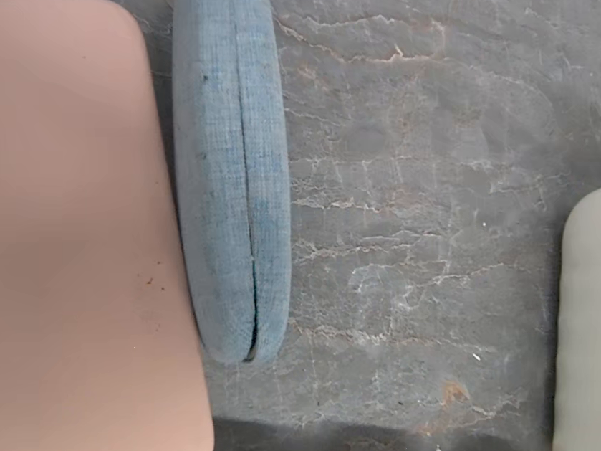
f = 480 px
How much is the distance from the surface at (117, 229) to the surface at (120, 378)? Looks like 4.5 centimetres.
Please report the distance between the lens and the surface at (397, 310). 24.9 centimetres.
Estimate the true distance between the surface at (397, 276) and the surface at (103, 325). It's about 15.0 centimetres.
depth of the surface at (392, 364) 24.2 centimetres, roughly.
please estimate depth for the surface at (117, 229) Roughly 15.9 centimetres.
So how far away from us is the surface at (103, 325) in this picture? That's 15.3 centimetres.
does the camera sit more than 10 centimetres from the surface at (295, 272) Yes.
How far away does the surface at (120, 378) sit from the point where this was shot? 15.3 centimetres.
